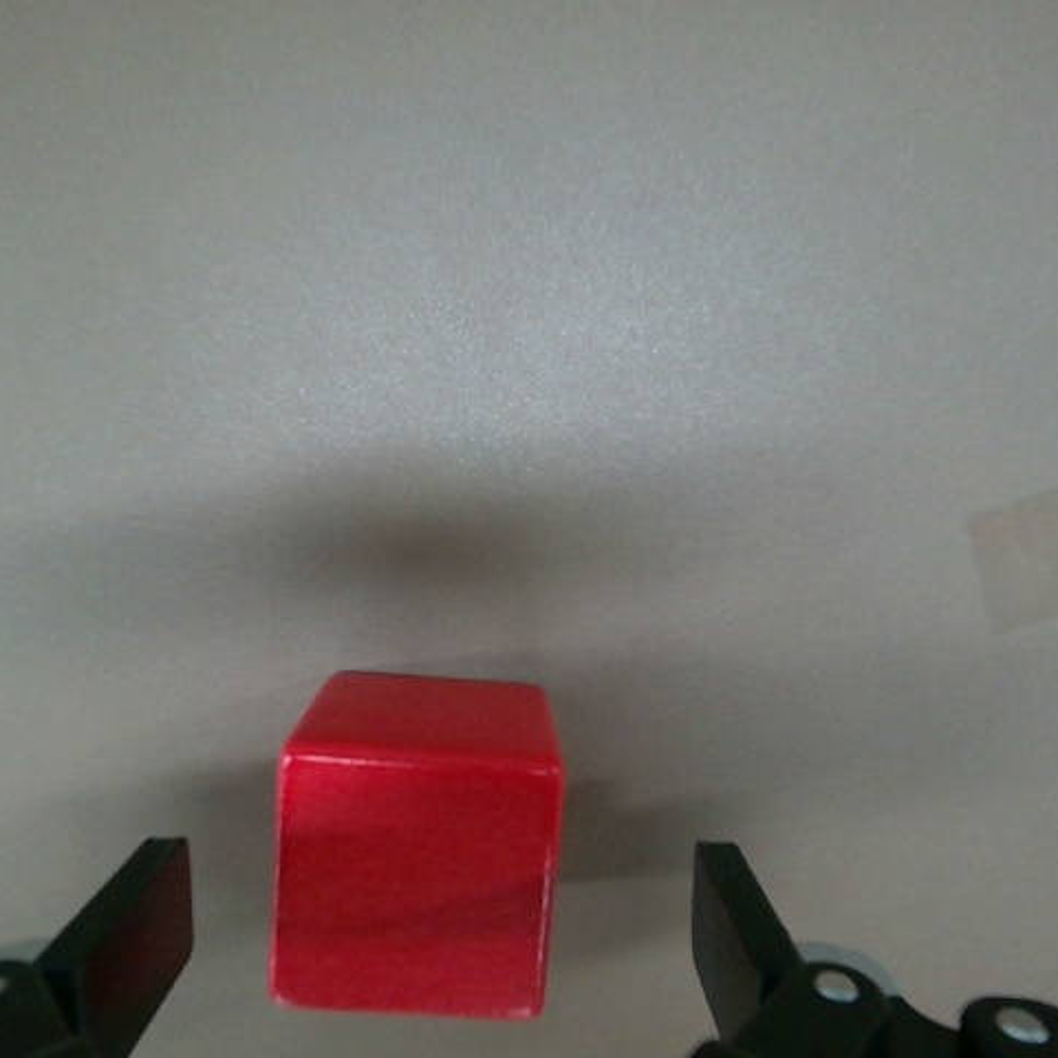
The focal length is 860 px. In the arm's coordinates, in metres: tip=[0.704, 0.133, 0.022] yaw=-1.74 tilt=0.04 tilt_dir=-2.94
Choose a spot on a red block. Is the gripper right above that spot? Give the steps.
Red block: pixel (419, 845)
Going straight down, the gripper lands at: (444, 861)
Gap right in the picture ≈ -0.004 m
Gap up in the picture ≈ 0.010 m
Picture right, in the arm's axes = (cos(yaw), sin(yaw)) = (cos(-1.74), sin(-1.74)) = (-0.168, -0.986)
Picture up, in the arm's axes = (-sin(yaw), cos(yaw)) = (0.986, -0.168)
Move = gap right × picture right + gap up × picture up = -0.004 × (-0.168, -0.986) + 0.010 × (0.986, -0.168) = (0.011, 0.002) m
Target = tip + move = (0.704, 0.133) + (0.011, 0.002) = (0.715, 0.135) m
Distance to move = √(0.011² + 0.002²) = 0.011 m
Lined up (within 0.02 m)? 0.011 < 0.02, so yes
